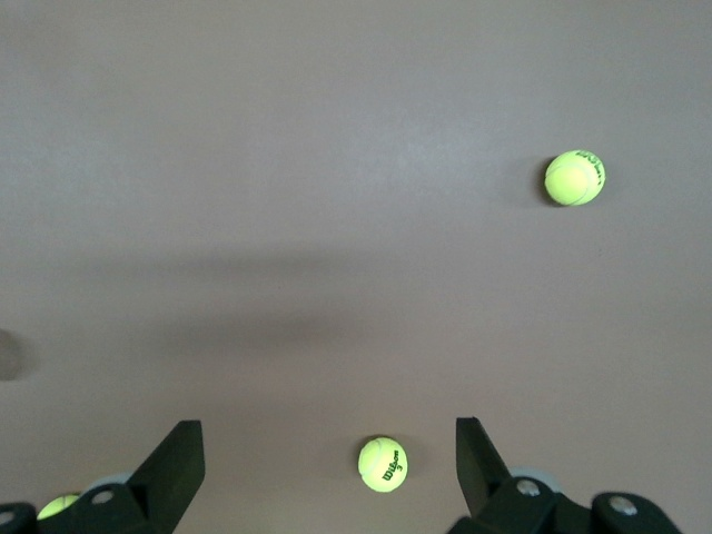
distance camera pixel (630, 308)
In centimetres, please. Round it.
Maybe 60 centimetres.

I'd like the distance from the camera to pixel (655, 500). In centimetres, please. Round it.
Around 65 centimetres.

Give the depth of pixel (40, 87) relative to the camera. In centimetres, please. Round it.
Approximately 54 centimetres.

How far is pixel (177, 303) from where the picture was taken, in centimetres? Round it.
Pixel (177, 303) sits about 59 centimetres away.

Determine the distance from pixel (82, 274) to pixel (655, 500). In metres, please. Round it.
Around 0.90 metres, point to point.

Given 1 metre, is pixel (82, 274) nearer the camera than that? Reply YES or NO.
YES

